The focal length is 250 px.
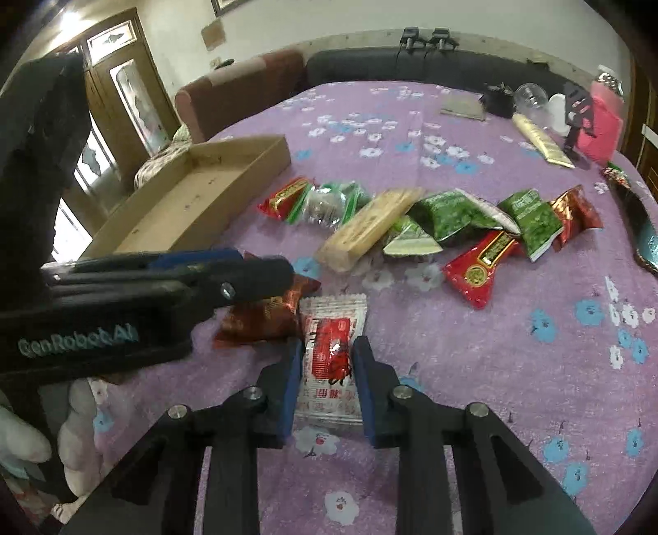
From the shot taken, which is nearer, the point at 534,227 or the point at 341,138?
the point at 534,227

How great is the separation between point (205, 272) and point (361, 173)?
203 millimetres

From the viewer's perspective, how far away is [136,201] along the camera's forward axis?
0.277 metres

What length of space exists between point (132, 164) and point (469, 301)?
11.067ft

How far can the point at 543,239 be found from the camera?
0.430 feet

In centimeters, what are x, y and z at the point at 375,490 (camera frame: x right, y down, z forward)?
(2.2, 9.7, 8.4)

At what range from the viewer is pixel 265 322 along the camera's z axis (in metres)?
0.128

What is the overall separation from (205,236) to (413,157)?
0.726 feet

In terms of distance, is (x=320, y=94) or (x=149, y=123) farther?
(x=149, y=123)

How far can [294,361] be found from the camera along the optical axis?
9.9 cm

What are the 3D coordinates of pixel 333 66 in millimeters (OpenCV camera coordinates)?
(36, -1303, 1144)

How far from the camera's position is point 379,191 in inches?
8.34

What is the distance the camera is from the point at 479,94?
0.389 m

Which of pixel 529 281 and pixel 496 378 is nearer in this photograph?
pixel 496 378

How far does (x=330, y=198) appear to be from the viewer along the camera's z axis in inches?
7.46

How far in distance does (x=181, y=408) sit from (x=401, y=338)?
111 millimetres

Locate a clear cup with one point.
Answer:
(531,96)

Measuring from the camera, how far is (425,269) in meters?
0.155
